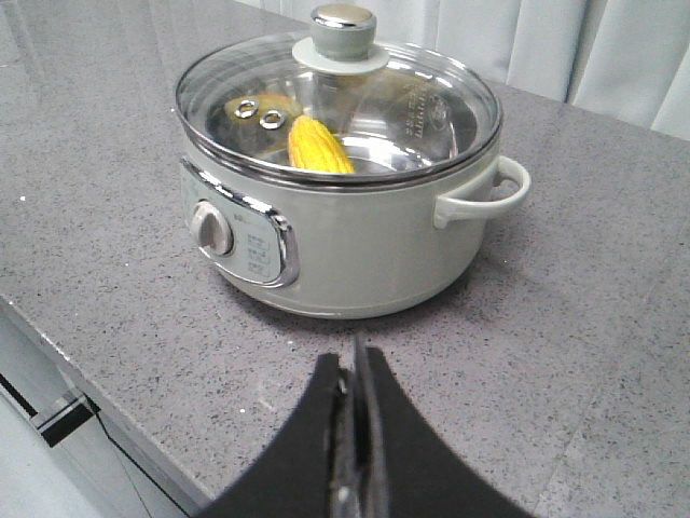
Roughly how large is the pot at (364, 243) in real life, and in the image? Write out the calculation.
Physical span ~ 24.4 cm
Edge pixels: (190, 231), (497, 100)
Apparent span = sqrt((497 - 190)**2 + (231 - 100)**2) = 334 px
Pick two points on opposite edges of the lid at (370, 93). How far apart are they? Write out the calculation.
Physical span ~ 23.5 cm
Edge pixels: (177, 103), (487, 87)
Apparent span = sqrt((487 - 177)**2 + (103 - 87)**2) = 310 px
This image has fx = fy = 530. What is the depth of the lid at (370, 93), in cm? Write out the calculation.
Depth = focal length * physical span / apparent span = 530 * 23.5 / 310 = 40.2 cm
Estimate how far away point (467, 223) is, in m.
0.369
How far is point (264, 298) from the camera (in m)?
0.385
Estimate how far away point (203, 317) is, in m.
0.416
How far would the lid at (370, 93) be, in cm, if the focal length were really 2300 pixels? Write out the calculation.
Depth = focal length * physical span / apparent span = 2300 * 23.5 / 310 = 174.4 cm
